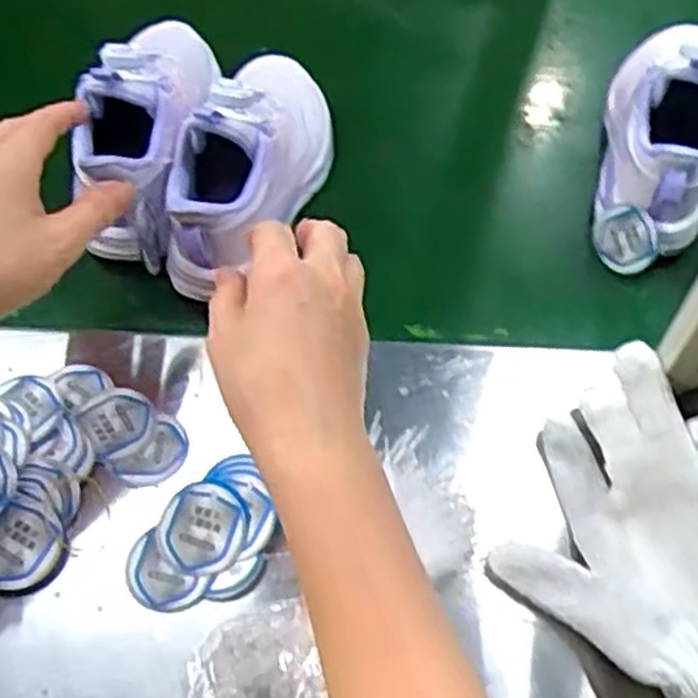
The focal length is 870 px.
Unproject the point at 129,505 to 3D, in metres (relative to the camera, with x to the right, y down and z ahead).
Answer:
(-0.124, 0.089, 0.499)

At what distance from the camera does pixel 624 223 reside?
1.960ft

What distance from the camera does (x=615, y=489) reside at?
1.572 feet

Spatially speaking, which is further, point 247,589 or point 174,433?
point 174,433

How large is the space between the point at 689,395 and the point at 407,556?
226 millimetres

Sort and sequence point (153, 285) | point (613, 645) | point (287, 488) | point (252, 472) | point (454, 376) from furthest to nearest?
point (153, 285) > point (454, 376) > point (252, 472) > point (613, 645) > point (287, 488)

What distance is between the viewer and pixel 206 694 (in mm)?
437

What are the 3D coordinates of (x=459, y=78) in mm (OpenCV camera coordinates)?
(93, -226, 738)

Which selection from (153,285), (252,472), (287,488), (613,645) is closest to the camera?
(287,488)

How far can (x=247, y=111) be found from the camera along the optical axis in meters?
0.547

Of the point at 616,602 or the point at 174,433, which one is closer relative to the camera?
the point at 616,602

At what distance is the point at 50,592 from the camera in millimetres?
464

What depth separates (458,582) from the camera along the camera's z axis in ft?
1.570

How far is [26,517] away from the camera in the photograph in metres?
0.478

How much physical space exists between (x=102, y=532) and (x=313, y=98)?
1.091 ft

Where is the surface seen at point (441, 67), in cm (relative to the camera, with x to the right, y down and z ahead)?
(7.7, -23.4, 73.5)

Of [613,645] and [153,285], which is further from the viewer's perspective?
[153,285]

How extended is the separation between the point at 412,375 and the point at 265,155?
166 millimetres

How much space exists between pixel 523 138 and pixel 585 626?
0.410 meters

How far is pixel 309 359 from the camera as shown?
1.201 feet

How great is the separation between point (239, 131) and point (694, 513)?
1.122 ft

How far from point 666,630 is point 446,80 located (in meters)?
0.480

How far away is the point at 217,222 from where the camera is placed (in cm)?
53.8
